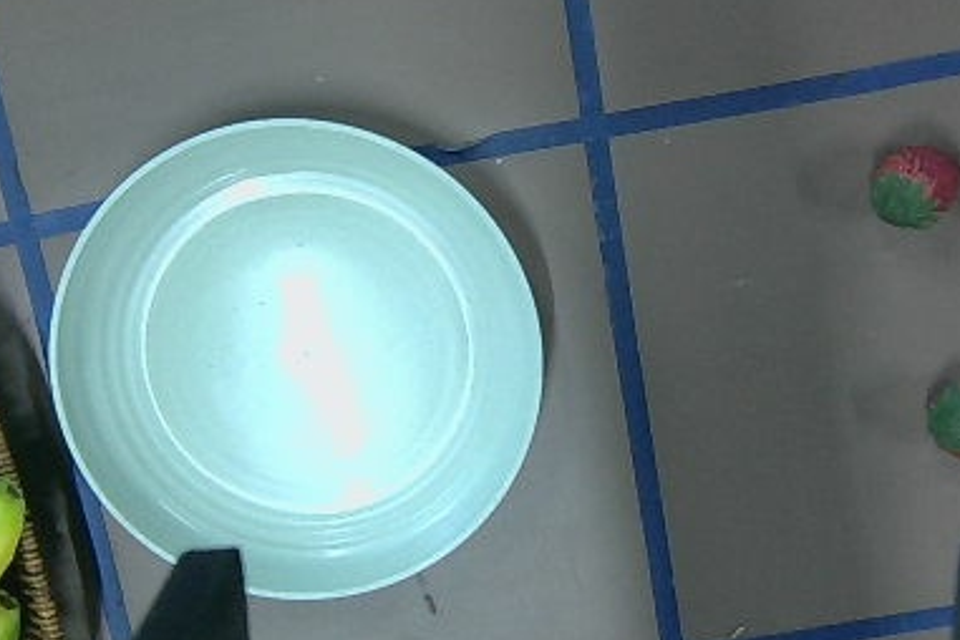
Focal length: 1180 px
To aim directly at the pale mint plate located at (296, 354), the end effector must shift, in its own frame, down.
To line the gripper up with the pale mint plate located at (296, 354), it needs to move 108 mm to the left.
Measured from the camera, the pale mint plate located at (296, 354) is 485 mm away.
